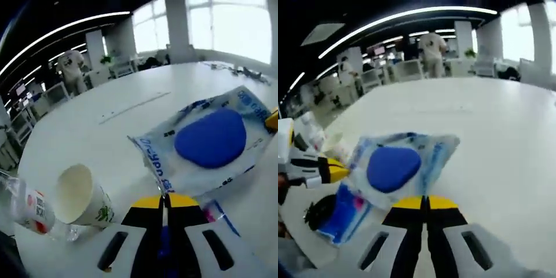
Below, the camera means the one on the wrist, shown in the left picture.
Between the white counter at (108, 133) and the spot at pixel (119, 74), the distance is 306 cm.
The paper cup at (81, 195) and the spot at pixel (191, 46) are 175 cm apart.
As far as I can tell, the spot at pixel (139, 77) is 73 cm from the camera.
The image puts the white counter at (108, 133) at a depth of 32 cm.
